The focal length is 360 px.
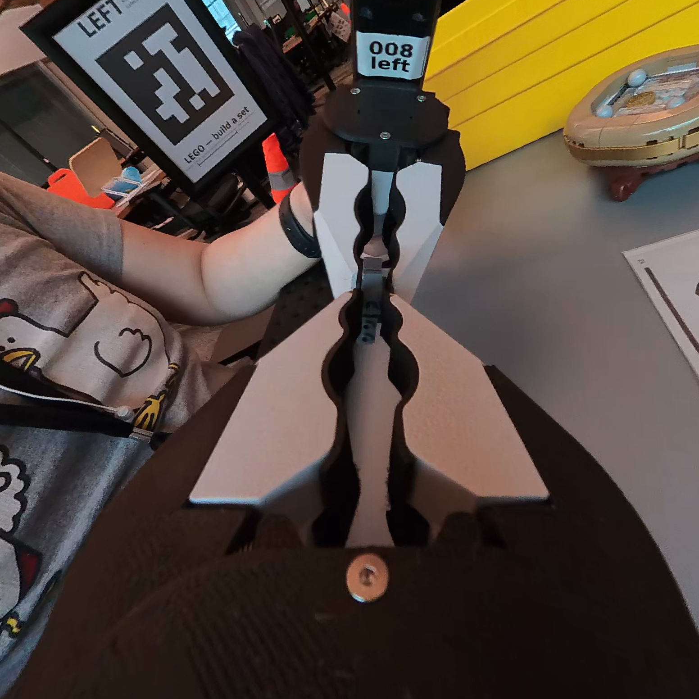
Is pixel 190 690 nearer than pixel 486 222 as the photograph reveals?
Yes

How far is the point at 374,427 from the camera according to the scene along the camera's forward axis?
0.238 metres

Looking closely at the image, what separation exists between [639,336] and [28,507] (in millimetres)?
372

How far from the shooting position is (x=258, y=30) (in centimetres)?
259.3

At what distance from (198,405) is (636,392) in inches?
13.24

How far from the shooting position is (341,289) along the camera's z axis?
169 mm

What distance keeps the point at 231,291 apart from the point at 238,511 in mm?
377

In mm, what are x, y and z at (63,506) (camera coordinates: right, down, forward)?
(-188, 102, 264)

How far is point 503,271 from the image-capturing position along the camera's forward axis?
0.835 ft

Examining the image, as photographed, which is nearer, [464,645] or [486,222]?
[464,645]

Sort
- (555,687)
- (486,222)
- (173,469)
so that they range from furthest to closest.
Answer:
(486,222), (173,469), (555,687)

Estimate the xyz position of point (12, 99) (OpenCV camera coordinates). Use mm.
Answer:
(-4603, -3474, 5098)

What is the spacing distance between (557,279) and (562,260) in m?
0.017

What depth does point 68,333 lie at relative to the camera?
308 mm

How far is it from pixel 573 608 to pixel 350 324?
3.67 inches

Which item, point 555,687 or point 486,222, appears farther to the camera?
point 486,222

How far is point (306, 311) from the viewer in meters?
0.328

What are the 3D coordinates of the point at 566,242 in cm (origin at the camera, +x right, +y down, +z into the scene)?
(15.2, -7.6, 23.8)

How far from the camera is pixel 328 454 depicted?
7.4 cm

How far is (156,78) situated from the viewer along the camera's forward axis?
611 mm

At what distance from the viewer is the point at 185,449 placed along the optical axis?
7.7 cm

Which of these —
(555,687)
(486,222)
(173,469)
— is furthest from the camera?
(486,222)

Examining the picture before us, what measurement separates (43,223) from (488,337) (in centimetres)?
41.0
